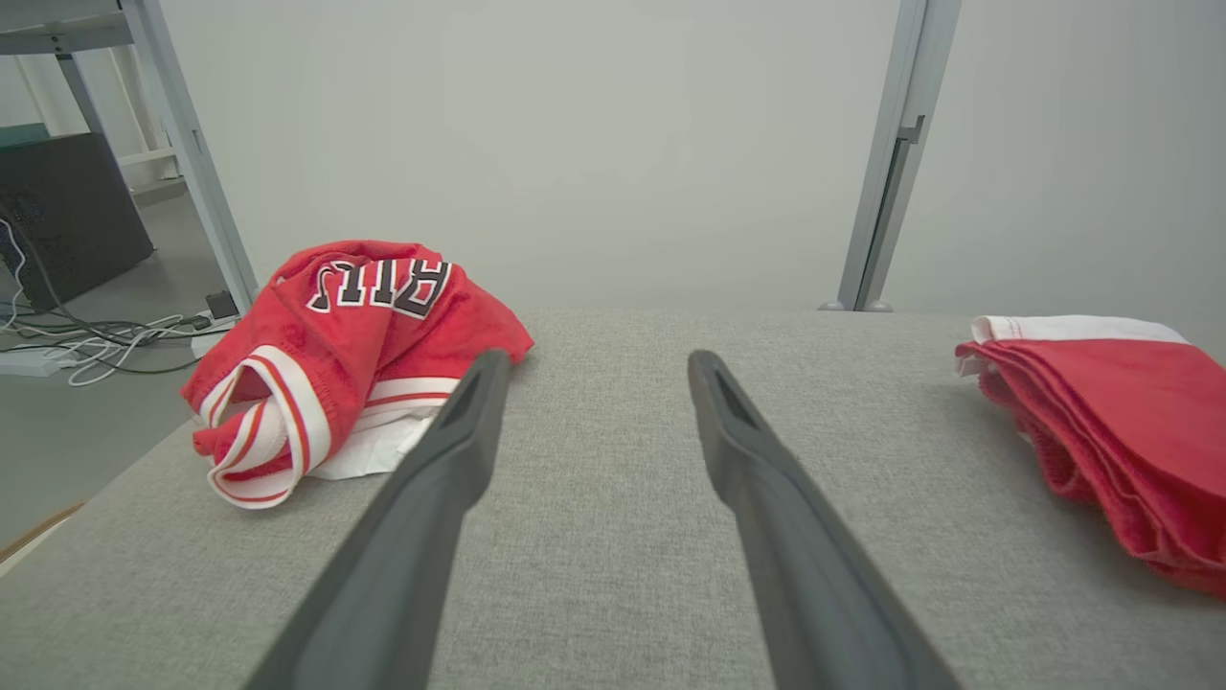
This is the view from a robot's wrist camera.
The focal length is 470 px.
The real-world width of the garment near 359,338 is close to ten centimetres.
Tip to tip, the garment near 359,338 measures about seventeen centimetres.
